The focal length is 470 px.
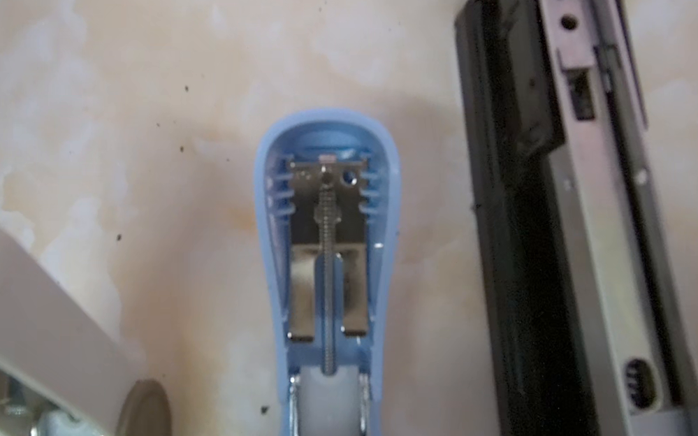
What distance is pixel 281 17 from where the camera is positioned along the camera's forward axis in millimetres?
135

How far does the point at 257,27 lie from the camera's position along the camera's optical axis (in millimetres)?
134

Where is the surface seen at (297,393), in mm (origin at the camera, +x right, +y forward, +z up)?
(-11, 100, -35)

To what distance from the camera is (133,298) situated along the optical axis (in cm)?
12.2

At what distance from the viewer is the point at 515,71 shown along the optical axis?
11.3cm

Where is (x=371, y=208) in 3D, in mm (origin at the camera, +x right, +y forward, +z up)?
(4, 95, 2)

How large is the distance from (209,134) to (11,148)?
5.6 cm

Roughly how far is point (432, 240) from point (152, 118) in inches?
3.28

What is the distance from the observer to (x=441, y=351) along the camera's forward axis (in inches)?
4.73

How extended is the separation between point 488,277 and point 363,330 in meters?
0.040

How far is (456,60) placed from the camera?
0.133m

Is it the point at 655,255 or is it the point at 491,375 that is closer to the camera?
the point at 655,255

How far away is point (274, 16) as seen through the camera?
135 mm

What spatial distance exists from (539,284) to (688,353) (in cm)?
3.0

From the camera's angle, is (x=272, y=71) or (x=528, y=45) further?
(x=272, y=71)

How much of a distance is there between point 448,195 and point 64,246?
4.11 inches

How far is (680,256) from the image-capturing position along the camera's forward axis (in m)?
0.124

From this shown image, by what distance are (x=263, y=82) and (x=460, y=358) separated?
87 millimetres

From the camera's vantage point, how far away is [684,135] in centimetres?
13.0

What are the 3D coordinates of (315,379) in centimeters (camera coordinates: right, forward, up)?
(-0.8, 10.1, -3.2)
